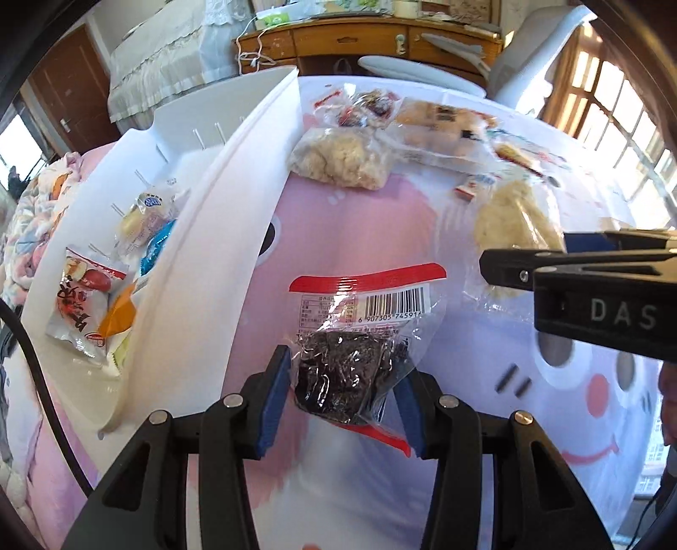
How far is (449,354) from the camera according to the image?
143 mm

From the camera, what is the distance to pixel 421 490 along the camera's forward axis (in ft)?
0.357

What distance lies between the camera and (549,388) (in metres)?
0.119

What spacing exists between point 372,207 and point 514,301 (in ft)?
0.421

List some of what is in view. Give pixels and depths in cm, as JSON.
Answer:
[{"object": "dark snack packet", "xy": [351, 364], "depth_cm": 11.0}, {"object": "white organizer bin", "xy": [219, 236], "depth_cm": 13.0}]

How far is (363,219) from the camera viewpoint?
0.194 metres

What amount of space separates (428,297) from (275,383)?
0.276ft

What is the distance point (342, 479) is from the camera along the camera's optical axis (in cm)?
11.9

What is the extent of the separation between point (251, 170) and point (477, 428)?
17.8 centimetres

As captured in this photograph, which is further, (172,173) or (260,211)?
(172,173)

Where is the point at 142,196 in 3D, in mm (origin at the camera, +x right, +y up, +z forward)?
(-188, 88, 189)

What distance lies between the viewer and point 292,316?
5.67 inches

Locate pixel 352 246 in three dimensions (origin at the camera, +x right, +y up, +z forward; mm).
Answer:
(11, 29, 184)

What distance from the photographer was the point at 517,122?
25.3 centimetres

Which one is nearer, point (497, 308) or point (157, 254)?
point (497, 308)

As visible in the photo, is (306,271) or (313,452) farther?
(306,271)

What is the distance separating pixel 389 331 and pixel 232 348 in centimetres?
10.4

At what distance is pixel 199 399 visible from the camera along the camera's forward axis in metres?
0.121
